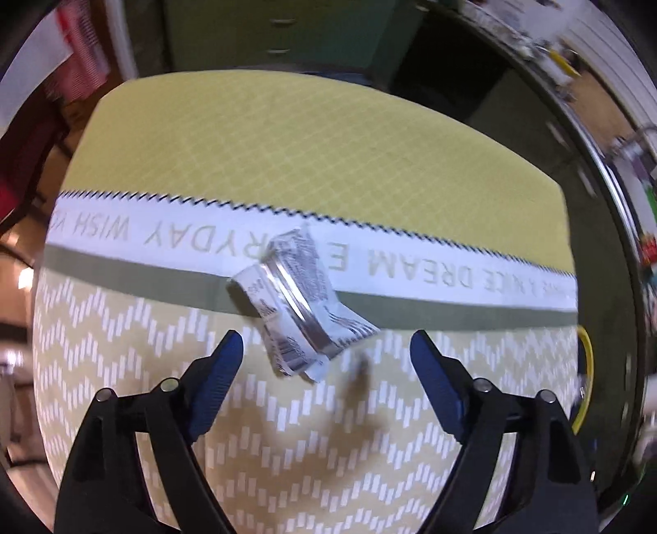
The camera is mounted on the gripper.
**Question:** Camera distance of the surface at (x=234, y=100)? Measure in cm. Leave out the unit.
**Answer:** 18.7

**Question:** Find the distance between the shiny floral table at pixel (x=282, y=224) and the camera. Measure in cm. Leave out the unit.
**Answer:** Not in view.

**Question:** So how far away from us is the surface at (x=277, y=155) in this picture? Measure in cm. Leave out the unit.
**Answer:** 18.7

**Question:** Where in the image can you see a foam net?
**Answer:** No foam net in view.

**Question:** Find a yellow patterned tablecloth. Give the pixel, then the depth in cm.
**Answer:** (x=287, y=148), 19.0 cm

